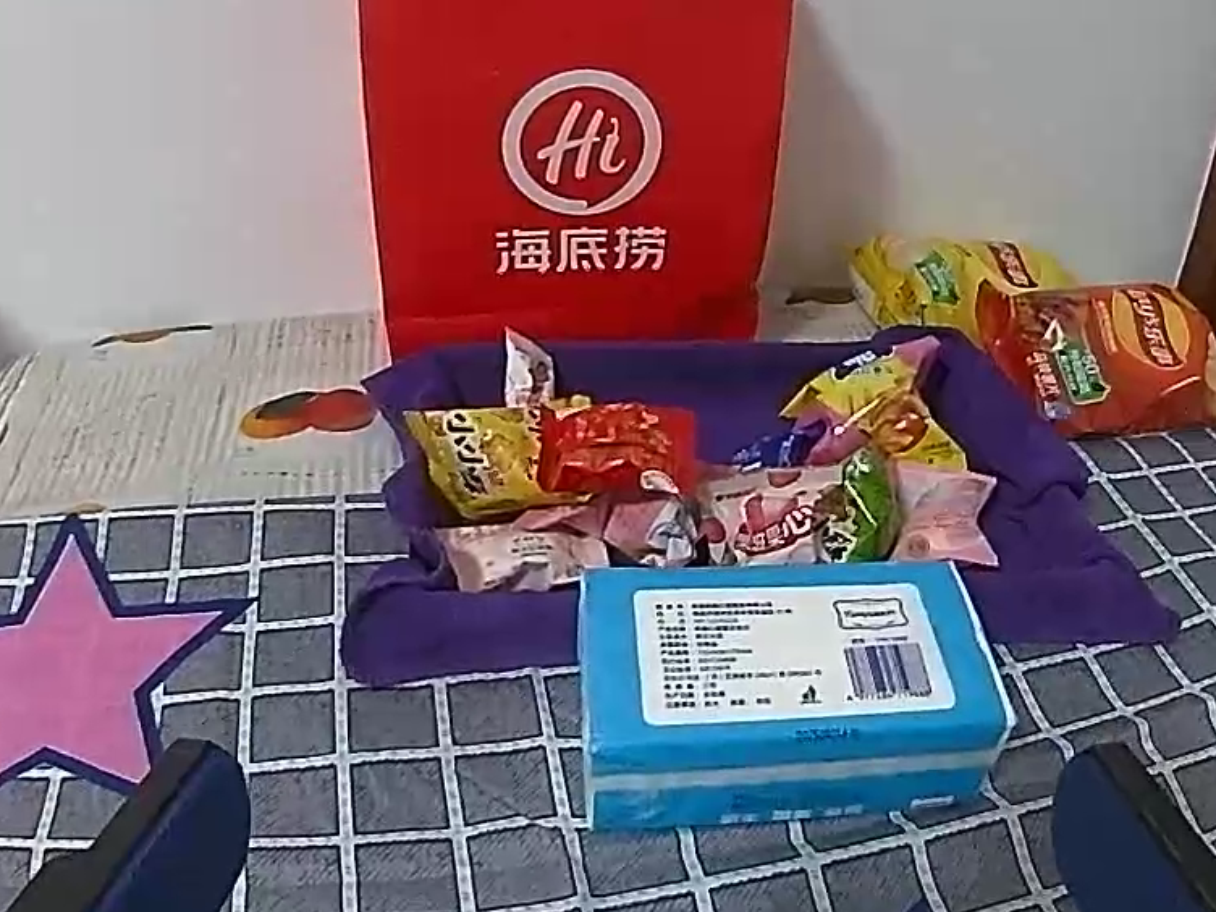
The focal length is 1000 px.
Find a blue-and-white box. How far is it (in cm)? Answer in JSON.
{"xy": [744, 692], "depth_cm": 34.6}
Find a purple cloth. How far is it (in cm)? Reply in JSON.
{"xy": [1058, 584], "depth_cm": 43.4}
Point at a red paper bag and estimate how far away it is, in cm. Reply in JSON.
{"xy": [573, 80], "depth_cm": 48.4}
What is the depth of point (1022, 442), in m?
0.53
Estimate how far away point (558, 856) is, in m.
0.35
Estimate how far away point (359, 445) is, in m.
0.54
